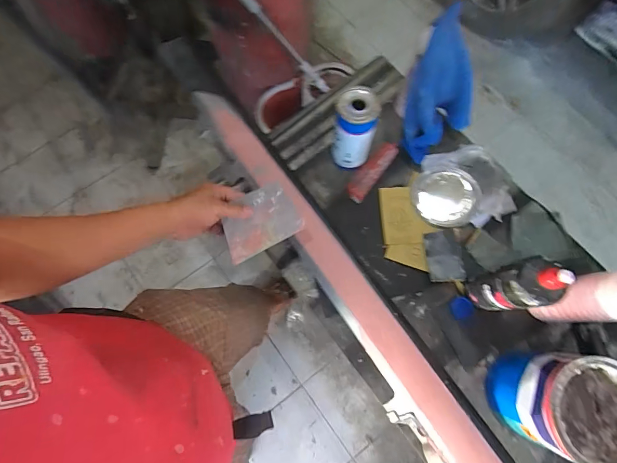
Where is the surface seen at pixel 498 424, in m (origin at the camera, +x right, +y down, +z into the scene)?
(0.392, 0.400, 0.704)

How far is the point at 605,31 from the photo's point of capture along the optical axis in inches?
58.18

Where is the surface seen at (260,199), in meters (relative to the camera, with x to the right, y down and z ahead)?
(-0.081, -0.055, 0.573)

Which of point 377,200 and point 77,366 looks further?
point 377,200

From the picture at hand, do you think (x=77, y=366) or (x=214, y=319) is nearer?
(x=77, y=366)

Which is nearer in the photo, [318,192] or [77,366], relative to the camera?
[77,366]

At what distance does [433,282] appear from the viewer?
73.7 cm

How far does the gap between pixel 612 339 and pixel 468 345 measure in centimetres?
34.5

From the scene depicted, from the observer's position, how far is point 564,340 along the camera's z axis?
2.456 feet

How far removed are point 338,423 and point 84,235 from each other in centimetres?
115.2

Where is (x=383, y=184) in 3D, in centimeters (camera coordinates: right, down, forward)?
(18.0, -11.3, 81.8)

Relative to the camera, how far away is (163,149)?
152.1cm

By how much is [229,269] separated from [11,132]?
4.187ft

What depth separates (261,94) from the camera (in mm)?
1432

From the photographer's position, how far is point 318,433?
124.0 cm

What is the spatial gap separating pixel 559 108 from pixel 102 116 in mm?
2320

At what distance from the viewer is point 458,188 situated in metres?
0.82

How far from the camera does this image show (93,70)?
3.827 ft

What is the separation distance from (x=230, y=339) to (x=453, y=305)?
0.49 meters

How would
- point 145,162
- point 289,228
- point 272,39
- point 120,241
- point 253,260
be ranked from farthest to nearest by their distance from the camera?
1. point 145,162
2. point 253,260
3. point 272,39
4. point 289,228
5. point 120,241

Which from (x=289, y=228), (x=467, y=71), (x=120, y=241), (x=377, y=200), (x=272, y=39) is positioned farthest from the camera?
(x=272, y=39)

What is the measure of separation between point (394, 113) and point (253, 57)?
0.66 meters

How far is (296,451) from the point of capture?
1222 millimetres
